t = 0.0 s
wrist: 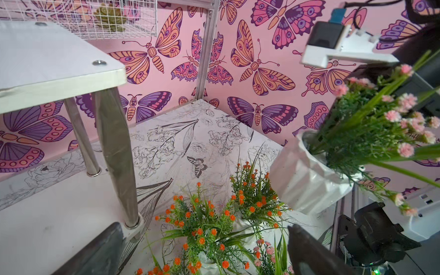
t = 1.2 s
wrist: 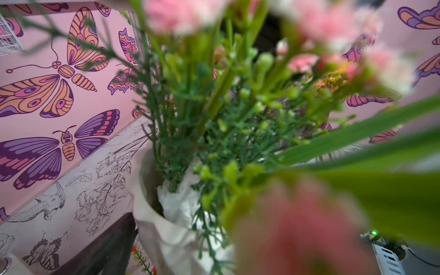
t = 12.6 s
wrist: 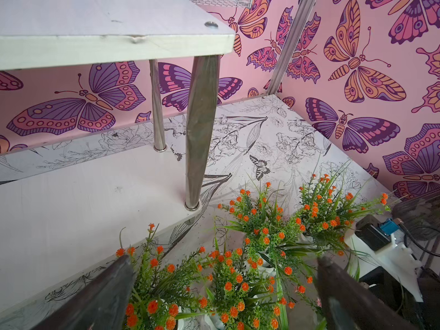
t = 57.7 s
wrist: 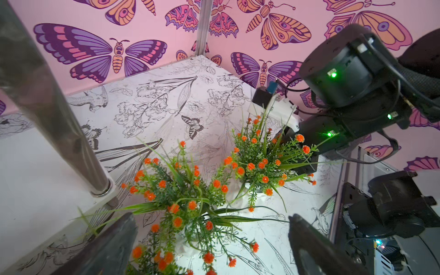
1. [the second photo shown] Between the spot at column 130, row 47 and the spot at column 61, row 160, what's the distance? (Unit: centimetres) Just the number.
44.1
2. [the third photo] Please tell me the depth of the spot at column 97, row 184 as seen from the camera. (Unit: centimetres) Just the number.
36.5
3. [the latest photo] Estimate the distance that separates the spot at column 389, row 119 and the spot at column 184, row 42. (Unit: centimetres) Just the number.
70.2
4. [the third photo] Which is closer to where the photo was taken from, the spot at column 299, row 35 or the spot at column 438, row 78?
spot at column 438, row 78
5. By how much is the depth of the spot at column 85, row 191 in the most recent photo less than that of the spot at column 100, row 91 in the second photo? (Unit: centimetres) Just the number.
30.6
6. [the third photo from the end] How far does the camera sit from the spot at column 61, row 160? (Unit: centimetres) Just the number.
48.2
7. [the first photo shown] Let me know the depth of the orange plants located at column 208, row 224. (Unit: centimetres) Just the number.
25.3
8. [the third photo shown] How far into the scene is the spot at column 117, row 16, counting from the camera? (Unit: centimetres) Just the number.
13.6
